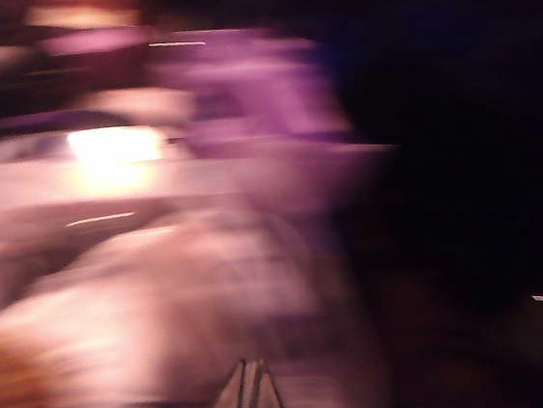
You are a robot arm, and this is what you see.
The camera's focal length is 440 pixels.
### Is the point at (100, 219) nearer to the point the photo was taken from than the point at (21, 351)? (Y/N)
N

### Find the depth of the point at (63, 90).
It's roughly 14.2 inches from the lens.

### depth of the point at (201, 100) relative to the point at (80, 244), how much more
By about 2.3 inches.

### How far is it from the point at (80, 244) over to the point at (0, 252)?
Best guess: 1.4 inches.

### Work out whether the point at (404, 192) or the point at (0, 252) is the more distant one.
Farther: the point at (404, 192)

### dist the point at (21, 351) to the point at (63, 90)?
Close to 9.8 inches.

